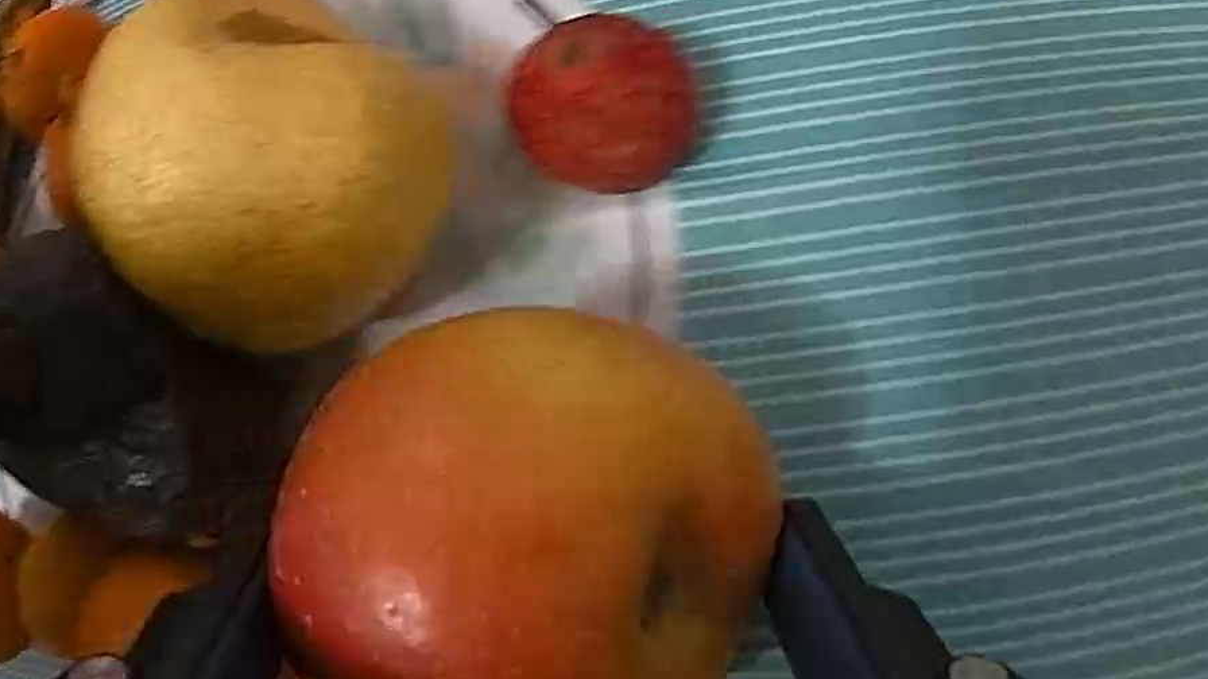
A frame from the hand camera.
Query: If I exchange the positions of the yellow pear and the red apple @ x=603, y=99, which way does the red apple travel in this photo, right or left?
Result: Left.
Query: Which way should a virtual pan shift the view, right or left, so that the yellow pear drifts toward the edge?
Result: Right.
